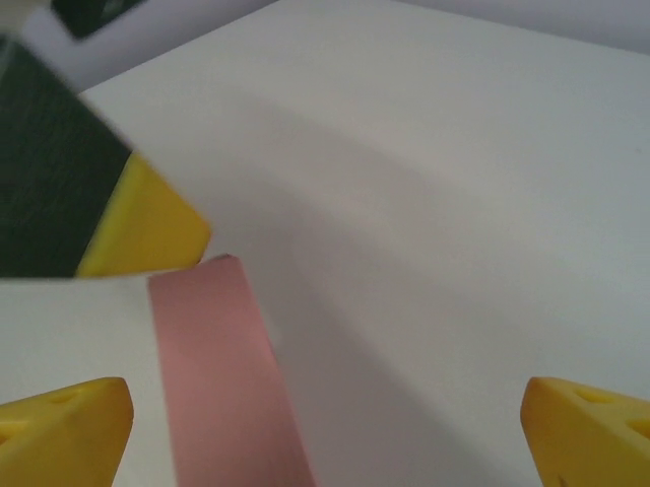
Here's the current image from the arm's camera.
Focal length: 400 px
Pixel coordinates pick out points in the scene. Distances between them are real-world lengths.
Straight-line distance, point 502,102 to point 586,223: seven inches.
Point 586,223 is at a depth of twelve inches.
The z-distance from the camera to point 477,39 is twenty inches.
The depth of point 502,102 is sixteen inches.
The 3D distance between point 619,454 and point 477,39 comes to twenty-one inches.
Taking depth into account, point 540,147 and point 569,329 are seven inches apart.
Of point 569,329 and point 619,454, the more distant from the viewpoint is point 569,329.
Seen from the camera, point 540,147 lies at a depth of fourteen inches.
